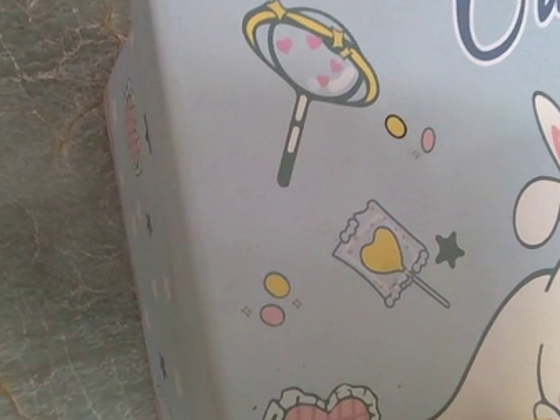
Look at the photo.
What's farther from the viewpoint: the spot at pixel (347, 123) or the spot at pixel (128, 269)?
the spot at pixel (128, 269)
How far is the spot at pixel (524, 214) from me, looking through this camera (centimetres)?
9.9 cm
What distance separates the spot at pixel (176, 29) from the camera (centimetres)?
7.7 cm
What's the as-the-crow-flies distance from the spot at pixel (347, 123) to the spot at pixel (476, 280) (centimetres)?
3.5 cm
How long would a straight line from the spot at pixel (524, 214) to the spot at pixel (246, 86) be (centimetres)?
5.5 cm
